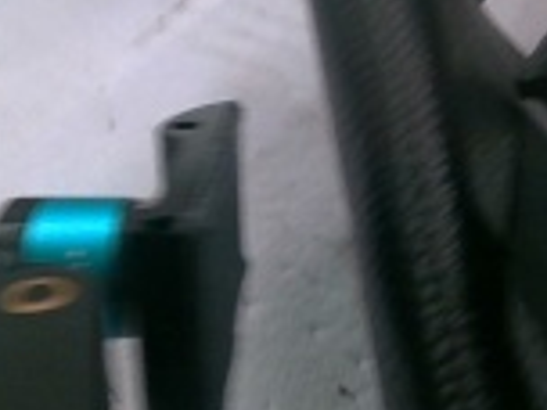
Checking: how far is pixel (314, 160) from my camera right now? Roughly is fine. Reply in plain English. Roughly 20cm from the viewpoint.
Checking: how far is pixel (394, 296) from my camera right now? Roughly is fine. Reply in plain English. Roughly 10cm from the viewpoint.
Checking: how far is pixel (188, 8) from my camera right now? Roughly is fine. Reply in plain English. Roughly 22cm from the viewpoint.
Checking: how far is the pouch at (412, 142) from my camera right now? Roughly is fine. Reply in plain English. Roughly 10cm from the viewpoint.
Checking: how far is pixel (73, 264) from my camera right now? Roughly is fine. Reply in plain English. Roughly 8cm from the viewpoint.
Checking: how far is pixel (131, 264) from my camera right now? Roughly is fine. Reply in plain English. Roughly 8cm from the viewpoint.
